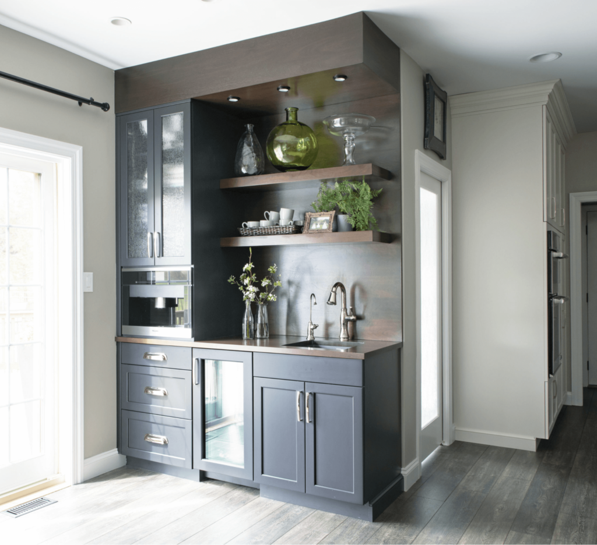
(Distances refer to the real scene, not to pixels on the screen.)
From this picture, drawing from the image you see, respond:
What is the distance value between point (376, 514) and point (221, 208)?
2.04m

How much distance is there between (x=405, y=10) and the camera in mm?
2672

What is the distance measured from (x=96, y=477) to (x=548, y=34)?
3764 millimetres

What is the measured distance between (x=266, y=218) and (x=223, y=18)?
1.20m

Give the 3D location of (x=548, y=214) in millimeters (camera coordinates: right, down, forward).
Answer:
(1818, -422, 3832)

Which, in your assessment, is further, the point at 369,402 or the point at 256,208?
the point at 256,208

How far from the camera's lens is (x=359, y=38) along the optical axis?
8.73 feet

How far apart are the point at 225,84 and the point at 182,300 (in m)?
1.31

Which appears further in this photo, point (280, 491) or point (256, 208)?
point (256, 208)

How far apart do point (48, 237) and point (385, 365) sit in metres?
2.14

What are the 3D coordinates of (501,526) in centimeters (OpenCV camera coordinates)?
(101, 126, 261)

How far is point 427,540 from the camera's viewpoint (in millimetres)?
2480

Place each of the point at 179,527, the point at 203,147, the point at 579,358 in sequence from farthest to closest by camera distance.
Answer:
the point at 579,358 > the point at 203,147 > the point at 179,527

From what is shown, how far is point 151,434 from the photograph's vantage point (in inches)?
132

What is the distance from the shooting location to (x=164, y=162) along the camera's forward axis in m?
3.30

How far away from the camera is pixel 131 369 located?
3.44 m

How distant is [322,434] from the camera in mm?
2744

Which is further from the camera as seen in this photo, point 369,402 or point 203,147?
point 203,147

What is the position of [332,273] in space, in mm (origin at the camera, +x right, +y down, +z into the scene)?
(218, 6, 3361)

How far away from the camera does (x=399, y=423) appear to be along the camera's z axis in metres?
3.08

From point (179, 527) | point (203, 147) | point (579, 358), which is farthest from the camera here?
point (579, 358)

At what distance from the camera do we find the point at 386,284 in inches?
124

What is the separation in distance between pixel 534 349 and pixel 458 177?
4.57 feet
